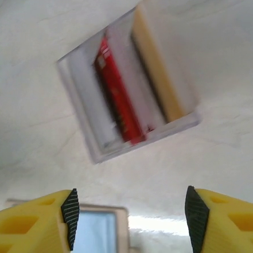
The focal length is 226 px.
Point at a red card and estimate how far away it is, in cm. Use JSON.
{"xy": [116, 101], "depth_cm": 19.4}
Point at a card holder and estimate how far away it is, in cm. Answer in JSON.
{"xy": [85, 101], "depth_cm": 25.1}
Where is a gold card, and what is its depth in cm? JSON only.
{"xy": [156, 75], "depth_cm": 17.0}
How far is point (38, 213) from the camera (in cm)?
7.0
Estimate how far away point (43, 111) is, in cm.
26.9
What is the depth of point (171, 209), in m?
0.228
